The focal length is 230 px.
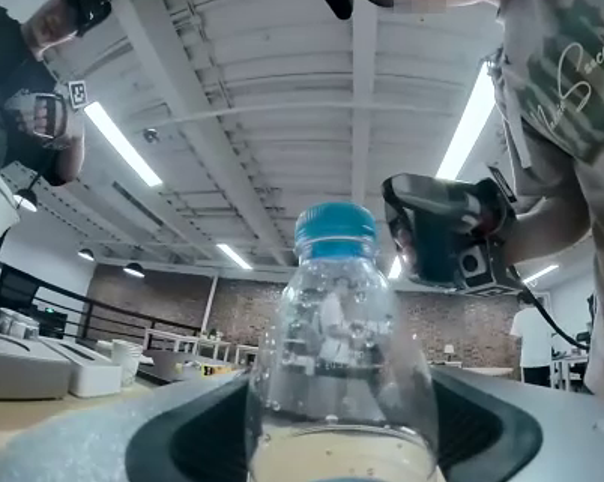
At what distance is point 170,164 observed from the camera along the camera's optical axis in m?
3.154

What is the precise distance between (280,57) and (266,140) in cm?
99.6

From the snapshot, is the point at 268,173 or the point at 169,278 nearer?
the point at 268,173

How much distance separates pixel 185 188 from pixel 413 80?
3.580m

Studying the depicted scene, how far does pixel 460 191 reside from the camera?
196 mm

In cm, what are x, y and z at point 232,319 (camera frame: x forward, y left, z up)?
(512.5, 168.0, -181.5)

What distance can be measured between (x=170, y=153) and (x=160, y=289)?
404.8cm

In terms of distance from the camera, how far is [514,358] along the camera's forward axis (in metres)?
3.636

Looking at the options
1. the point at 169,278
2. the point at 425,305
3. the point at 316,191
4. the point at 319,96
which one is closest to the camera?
the point at 319,96

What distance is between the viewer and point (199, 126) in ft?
6.864

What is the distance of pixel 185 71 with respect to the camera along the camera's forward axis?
1748mm

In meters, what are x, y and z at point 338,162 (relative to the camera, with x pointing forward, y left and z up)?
(2.727, -0.439, 0.973)

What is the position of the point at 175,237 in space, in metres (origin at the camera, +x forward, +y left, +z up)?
(4.999, 2.925, 0.104)

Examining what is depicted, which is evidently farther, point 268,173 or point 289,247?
point 289,247

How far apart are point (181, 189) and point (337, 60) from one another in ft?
10.446

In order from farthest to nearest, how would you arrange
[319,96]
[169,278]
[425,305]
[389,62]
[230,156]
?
[169,278]
[425,305]
[230,156]
[319,96]
[389,62]

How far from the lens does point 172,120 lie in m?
1.927

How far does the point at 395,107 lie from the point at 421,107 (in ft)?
0.651

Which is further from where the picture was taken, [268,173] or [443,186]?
[268,173]

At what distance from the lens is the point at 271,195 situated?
3.594 m

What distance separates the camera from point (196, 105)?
6.540 feet

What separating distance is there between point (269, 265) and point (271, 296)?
0.750m

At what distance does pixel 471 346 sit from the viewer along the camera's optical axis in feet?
13.240
